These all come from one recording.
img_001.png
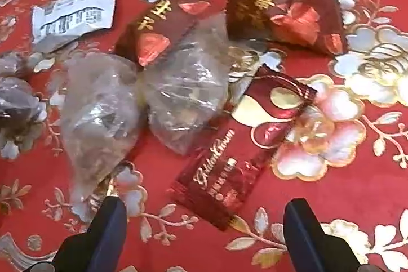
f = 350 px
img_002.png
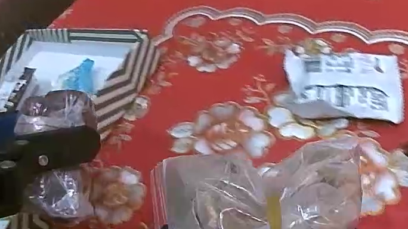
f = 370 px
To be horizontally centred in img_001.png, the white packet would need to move right.
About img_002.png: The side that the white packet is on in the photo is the right.
